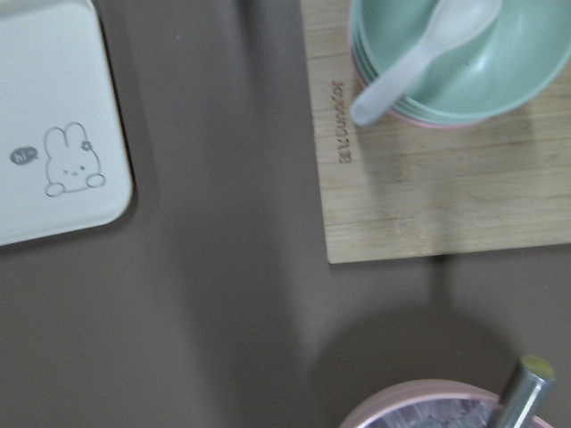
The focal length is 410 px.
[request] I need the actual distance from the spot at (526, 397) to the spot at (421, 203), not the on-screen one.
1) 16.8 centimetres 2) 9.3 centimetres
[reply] 1
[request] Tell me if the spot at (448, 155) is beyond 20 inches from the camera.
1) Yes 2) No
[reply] 2
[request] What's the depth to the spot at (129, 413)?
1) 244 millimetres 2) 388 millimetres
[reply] 2
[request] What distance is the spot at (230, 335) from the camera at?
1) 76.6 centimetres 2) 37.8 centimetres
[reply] 2
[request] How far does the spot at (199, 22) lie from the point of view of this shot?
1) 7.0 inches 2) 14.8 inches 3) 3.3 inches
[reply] 2
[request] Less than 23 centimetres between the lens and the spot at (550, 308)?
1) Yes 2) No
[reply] 2
